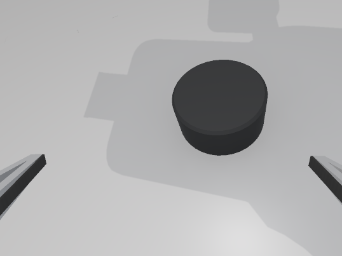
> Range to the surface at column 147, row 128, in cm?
around 15.6 cm
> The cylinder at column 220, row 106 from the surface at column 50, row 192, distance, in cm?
around 10.7 cm
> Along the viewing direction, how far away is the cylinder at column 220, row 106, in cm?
around 12.3 cm
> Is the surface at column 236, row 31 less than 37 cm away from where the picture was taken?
yes
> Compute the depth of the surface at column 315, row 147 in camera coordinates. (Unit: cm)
around 12.8 cm
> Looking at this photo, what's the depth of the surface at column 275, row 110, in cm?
around 14.3 cm
